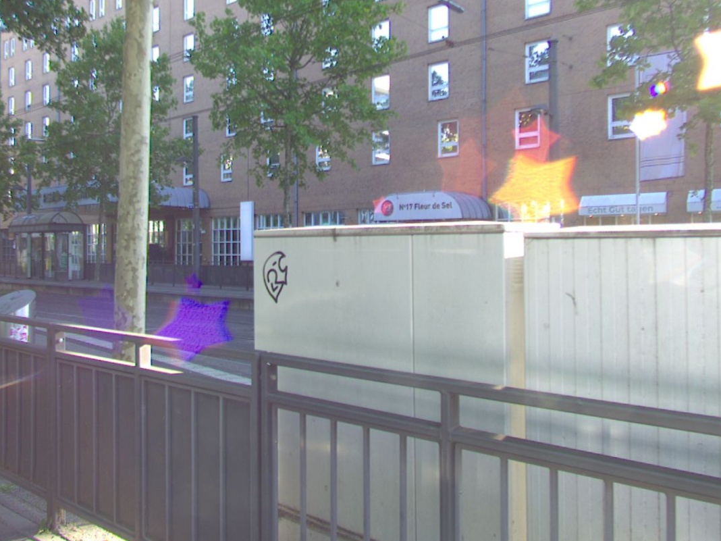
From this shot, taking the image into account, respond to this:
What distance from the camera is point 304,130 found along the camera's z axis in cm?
1841

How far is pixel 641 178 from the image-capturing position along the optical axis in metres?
23.0

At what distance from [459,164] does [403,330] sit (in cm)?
1915

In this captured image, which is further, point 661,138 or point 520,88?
point 520,88

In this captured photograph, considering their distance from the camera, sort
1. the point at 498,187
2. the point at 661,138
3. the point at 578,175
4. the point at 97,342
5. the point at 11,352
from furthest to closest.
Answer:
the point at 498,187 → the point at 578,175 → the point at 661,138 → the point at 97,342 → the point at 11,352

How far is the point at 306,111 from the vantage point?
1979 cm

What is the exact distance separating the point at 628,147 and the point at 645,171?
5155 millimetres

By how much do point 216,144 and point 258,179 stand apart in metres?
22.0

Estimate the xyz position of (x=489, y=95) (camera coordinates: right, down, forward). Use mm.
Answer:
(5764, -7705, 31030)

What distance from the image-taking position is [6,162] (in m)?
35.8

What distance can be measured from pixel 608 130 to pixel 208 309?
18.2 metres

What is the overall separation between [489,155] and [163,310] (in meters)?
17.9

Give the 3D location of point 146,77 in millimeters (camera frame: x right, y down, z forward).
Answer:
(-1206, -1061, 3653)

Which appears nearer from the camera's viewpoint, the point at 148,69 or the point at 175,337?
the point at 148,69

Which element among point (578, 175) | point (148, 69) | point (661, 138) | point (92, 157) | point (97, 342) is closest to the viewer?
point (148, 69)

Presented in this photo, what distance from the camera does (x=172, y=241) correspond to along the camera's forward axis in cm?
4503

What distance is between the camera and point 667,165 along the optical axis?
73.9ft

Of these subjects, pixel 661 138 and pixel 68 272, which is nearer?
pixel 661 138

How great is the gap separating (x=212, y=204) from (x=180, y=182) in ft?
12.3

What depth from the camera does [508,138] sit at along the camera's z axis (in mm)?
30553

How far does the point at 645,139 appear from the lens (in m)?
27.3

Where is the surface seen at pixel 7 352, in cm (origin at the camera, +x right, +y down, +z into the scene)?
(-480, 110, 872)

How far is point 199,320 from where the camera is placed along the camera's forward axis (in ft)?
52.6
